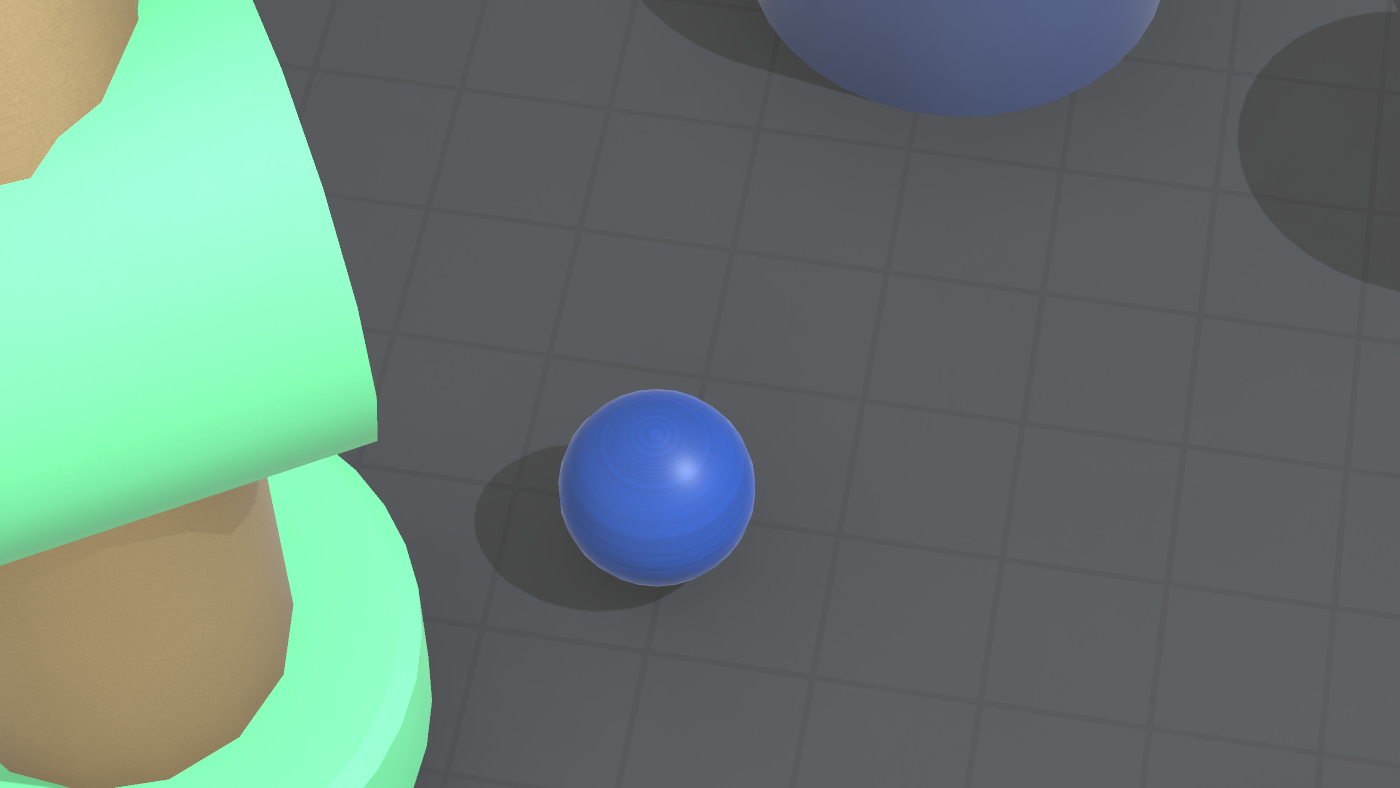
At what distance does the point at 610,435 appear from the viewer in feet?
2.322

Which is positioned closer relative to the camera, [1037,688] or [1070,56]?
[1037,688]

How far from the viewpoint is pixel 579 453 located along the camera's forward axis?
71.1 centimetres

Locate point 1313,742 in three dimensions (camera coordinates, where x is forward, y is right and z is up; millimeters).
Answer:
(710, 122, -69)

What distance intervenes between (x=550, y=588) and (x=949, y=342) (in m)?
0.104

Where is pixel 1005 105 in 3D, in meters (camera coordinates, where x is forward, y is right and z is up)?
(0.797, 0.068, 0.065)

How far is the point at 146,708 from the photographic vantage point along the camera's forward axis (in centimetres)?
64.6

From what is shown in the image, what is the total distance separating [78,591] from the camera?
0.610 m

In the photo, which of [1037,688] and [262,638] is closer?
[262,638]

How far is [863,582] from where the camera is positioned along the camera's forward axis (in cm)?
73.2

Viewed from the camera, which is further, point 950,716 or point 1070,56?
point 1070,56

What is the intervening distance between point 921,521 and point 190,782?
165 mm

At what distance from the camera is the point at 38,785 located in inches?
26.32

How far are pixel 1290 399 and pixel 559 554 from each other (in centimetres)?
15.9

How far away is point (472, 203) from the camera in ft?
2.583

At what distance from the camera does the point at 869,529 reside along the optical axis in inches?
29.10

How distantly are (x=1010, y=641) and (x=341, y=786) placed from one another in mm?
143
